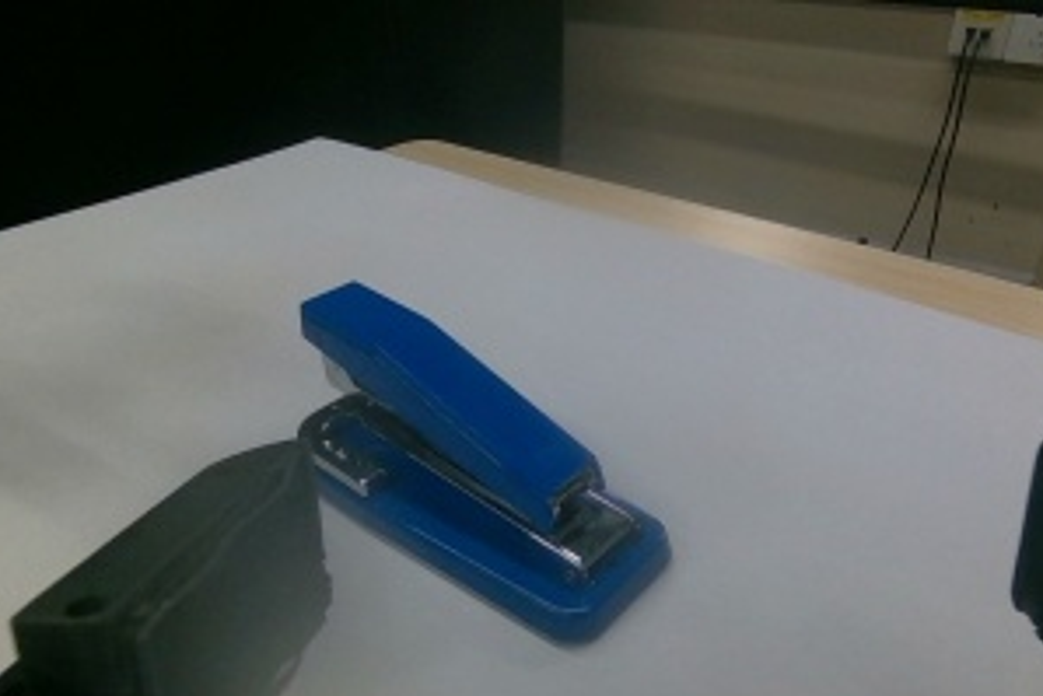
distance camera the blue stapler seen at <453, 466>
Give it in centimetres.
Approx. 23.2 centimetres.
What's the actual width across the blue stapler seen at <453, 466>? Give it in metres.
Approx. 0.060 metres.
